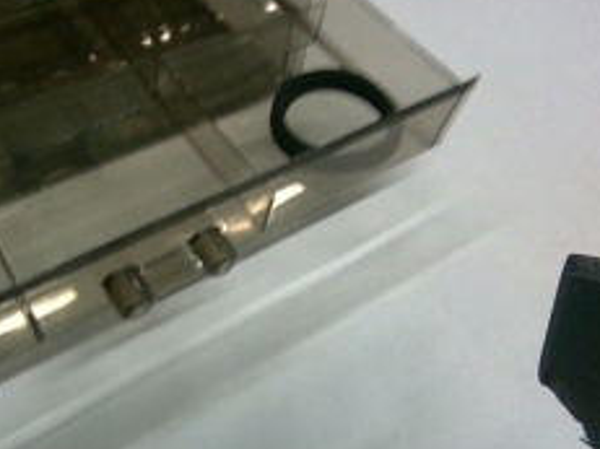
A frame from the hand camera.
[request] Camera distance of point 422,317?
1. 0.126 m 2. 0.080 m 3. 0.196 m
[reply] 3
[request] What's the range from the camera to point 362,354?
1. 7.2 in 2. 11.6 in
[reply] 1
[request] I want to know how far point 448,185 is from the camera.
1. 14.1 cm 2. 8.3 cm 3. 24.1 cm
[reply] 3
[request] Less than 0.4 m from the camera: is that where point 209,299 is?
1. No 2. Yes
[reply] 2
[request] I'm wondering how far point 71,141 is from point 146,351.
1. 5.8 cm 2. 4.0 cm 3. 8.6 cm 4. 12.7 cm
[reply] 3
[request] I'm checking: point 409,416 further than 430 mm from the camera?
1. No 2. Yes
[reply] 1
